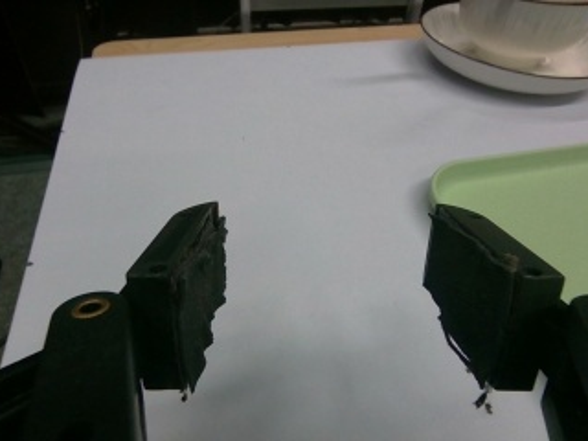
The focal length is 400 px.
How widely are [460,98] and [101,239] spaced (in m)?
0.30

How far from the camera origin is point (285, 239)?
216 millimetres

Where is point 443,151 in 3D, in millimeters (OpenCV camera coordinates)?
(107, -49, 285)

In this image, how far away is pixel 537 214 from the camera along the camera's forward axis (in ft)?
0.77

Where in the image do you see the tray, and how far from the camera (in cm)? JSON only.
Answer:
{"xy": [581, 193], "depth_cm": 25.2}

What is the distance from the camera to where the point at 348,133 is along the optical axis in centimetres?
29.6

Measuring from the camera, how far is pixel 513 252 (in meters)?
0.08

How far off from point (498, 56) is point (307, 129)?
0.654 ft

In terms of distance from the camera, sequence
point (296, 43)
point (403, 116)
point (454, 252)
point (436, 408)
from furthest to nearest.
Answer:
point (296, 43)
point (403, 116)
point (436, 408)
point (454, 252)

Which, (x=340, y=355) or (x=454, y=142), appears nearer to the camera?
(x=340, y=355)

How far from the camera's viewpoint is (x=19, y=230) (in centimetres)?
112.6

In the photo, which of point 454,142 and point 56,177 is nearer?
point 56,177

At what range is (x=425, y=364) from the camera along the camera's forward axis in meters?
0.17

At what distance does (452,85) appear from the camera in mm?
362

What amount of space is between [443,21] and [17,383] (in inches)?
18.04

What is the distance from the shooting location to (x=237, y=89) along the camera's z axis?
1.106ft

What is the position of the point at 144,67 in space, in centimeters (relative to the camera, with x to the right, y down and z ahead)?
(-13.7, -14.0, 36.1)

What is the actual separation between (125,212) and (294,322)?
0.12 m
